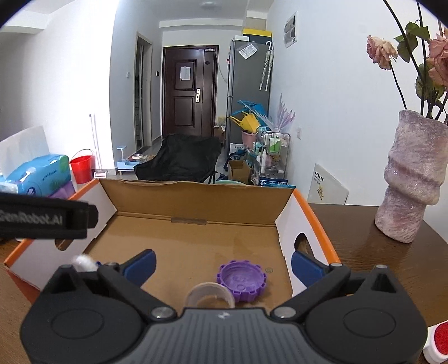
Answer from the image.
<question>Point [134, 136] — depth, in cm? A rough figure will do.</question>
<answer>around 298 cm</answer>
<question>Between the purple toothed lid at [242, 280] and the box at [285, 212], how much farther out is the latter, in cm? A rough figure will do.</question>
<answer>around 10 cm</answer>
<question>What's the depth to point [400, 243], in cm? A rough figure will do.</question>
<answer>around 29 cm</answer>
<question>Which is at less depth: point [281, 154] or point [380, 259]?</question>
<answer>point [380, 259]</answer>
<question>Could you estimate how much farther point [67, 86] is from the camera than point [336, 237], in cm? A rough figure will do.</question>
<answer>around 147 cm</answer>
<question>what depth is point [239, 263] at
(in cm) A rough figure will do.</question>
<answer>around 23 cm</answer>
